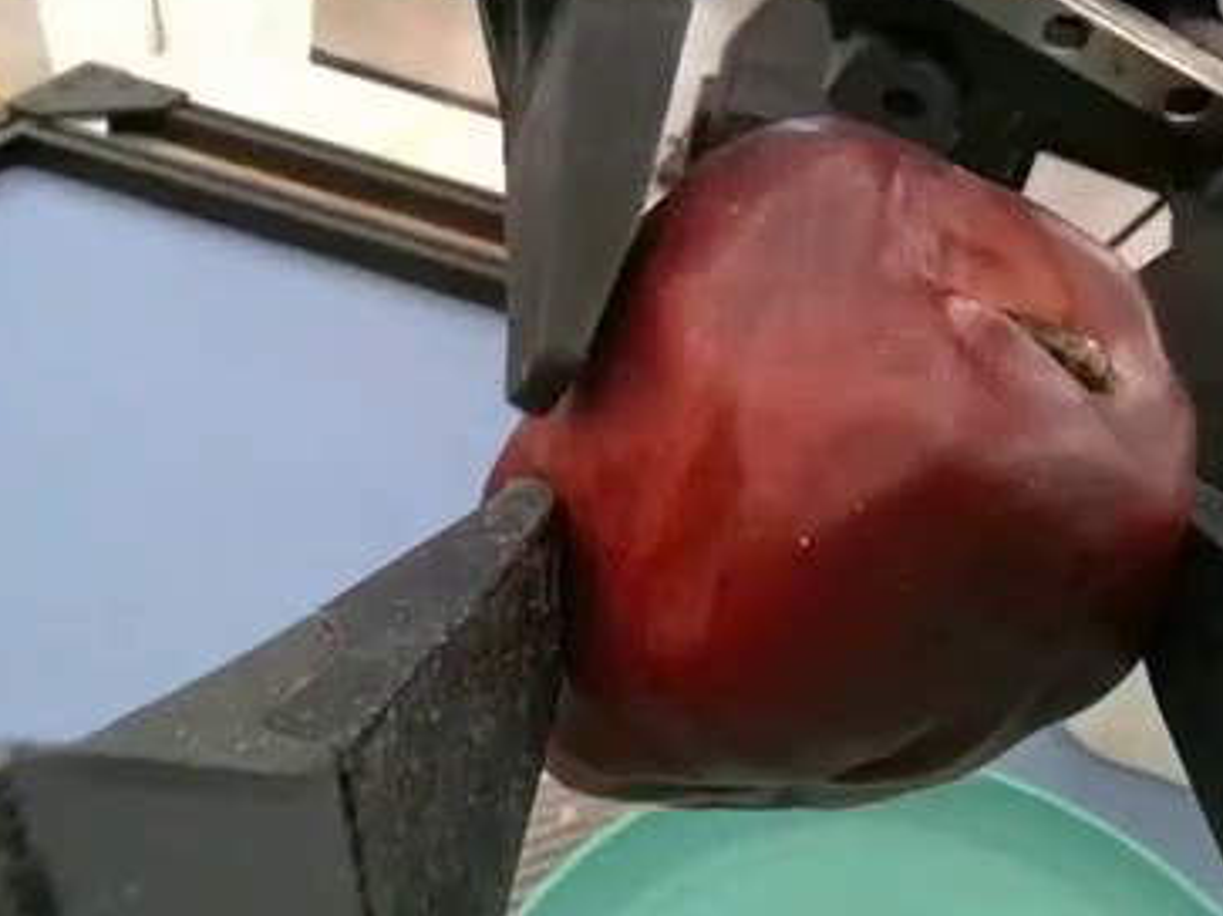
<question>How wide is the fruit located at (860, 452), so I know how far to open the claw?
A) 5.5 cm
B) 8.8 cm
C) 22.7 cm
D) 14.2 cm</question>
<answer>A</answer>
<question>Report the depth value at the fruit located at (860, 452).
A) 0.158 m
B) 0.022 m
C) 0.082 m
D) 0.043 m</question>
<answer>C</answer>
